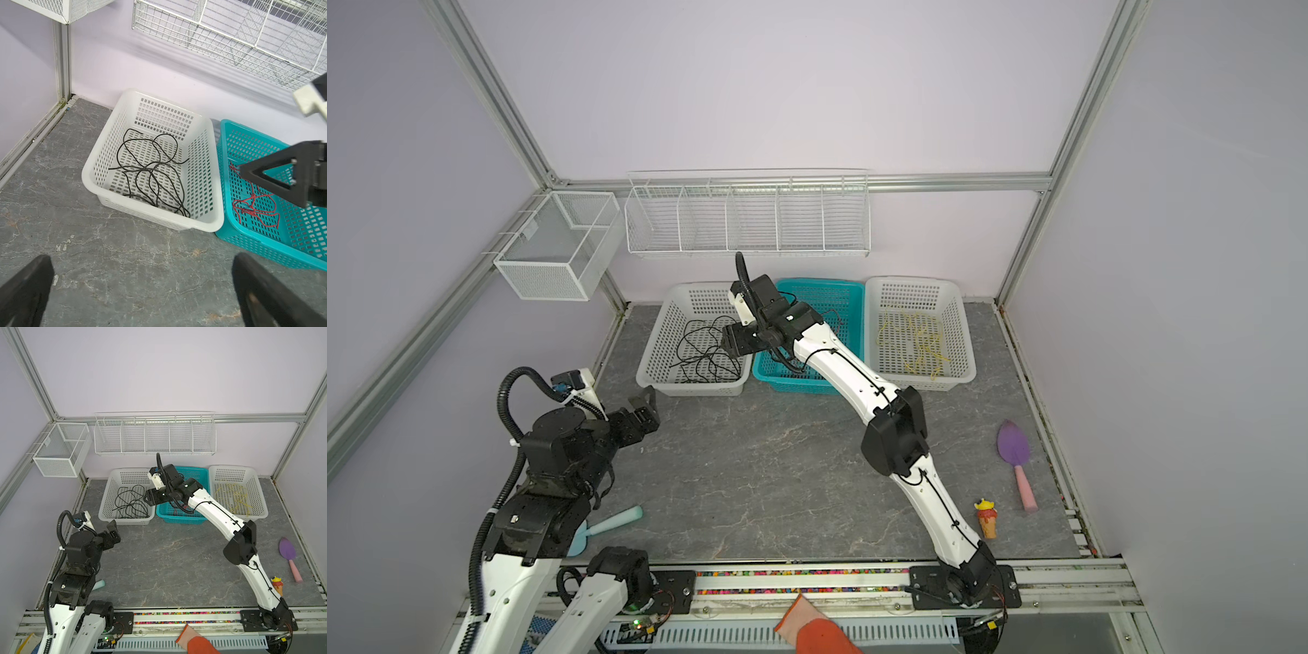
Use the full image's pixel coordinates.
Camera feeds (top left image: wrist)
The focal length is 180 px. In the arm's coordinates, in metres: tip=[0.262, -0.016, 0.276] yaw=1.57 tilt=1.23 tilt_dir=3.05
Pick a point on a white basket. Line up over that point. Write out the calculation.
White basket: pixel (97, 169)
Spot straight below the gripper: (91, 321)
Error right in the picture ≈ -0.030 m, after correcting for the viewing angle (in raw pixels, the point is right of the landing spot)
Error up in the picture ≈ 0.208 m
Picture right, in the arm's axes = (cos(yaw), sin(yaw)) = (cos(1.57), sin(1.57)) = (0.001, 1.000)
Picture up, in the arm's axes = (-sin(yaw), cos(yaw)) = (-1.000, 0.001)
Move = error right × picture right + error up × picture up = -0.030 × (0.001, 1.000) + 0.208 × (-1.000, 0.001) = (-0.208, -0.030) m
Target = tip + move = (0.262, -0.016) + (-0.208, -0.030) = (0.054, -0.046) m
Distance to move = √((-0.208)² + (-0.030)²) = 0.210 m
Lined up to begin with (within 0.02 m)? 0.210 ≥ 0.02, so no
